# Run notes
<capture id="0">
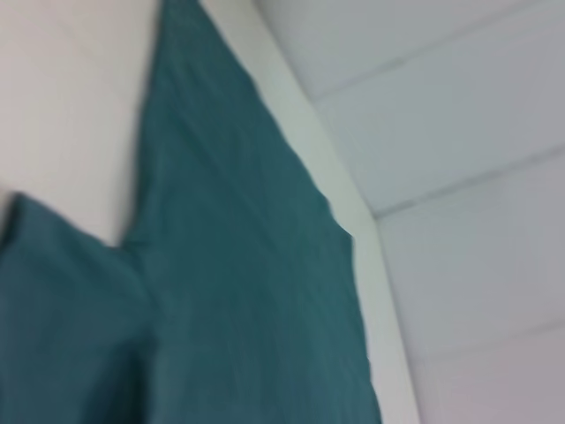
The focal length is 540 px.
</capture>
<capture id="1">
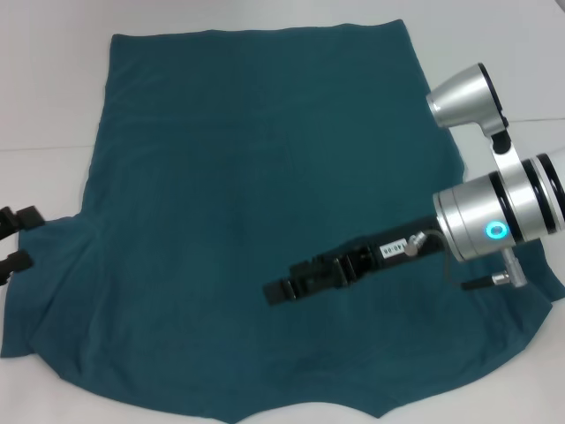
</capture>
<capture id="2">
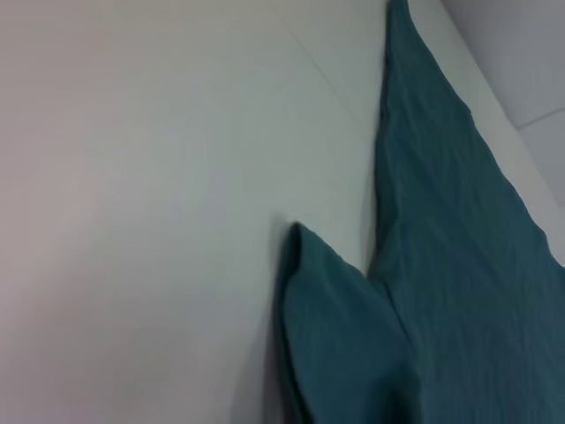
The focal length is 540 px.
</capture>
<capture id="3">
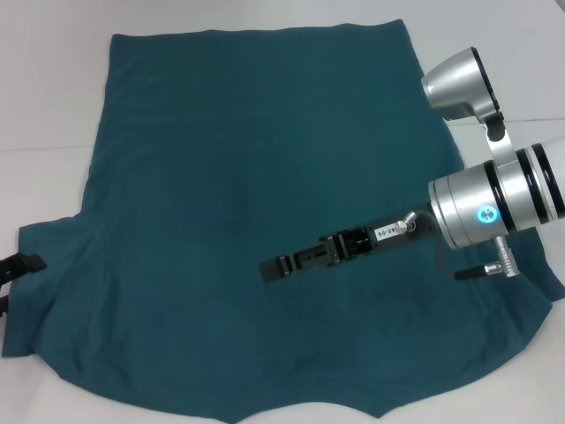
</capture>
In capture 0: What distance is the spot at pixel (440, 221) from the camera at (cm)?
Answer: around 121.9 centimeters
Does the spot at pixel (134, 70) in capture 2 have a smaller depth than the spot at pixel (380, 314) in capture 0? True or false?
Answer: true
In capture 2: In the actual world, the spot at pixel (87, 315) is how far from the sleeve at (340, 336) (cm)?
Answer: around 13.5 centimeters
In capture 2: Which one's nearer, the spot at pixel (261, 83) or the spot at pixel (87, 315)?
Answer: the spot at pixel (87, 315)
